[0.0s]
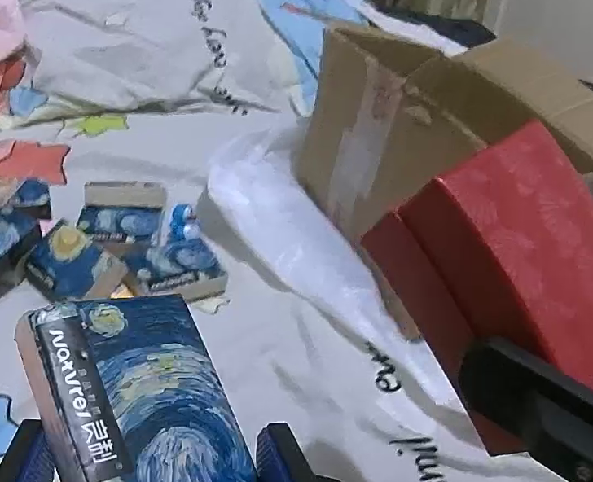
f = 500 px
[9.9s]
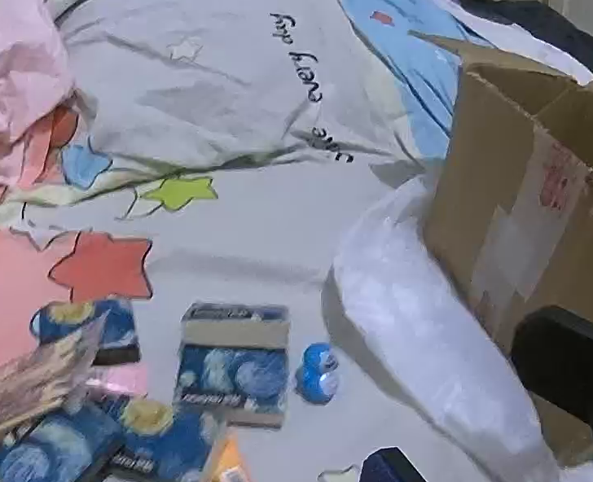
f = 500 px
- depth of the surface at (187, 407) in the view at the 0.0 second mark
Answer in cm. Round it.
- It's about 11 cm away.
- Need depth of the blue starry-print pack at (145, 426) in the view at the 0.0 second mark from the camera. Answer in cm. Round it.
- Somewhere near 10 cm.
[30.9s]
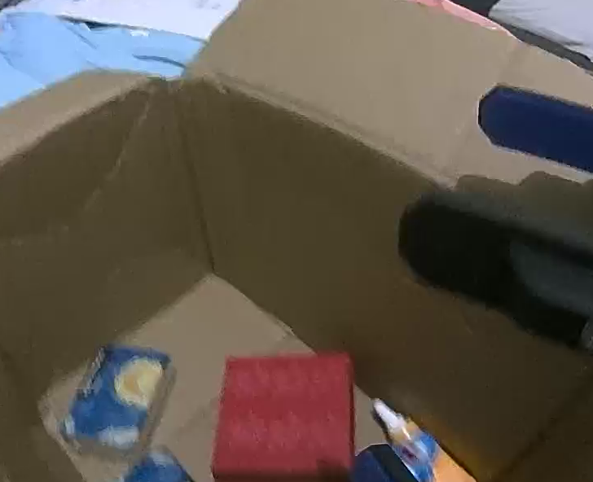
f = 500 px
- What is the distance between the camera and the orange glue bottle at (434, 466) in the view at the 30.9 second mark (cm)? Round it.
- I'd say 24 cm.
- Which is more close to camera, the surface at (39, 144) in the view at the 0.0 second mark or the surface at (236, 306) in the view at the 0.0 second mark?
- It looks like the surface at (236, 306) in the view at the 0.0 second mark is nearer.
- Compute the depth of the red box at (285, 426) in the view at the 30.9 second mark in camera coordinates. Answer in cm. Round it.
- Approximately 23 cm.
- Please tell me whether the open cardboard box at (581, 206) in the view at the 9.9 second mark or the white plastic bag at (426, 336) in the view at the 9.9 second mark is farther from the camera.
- The more distant is the white plastic bag.
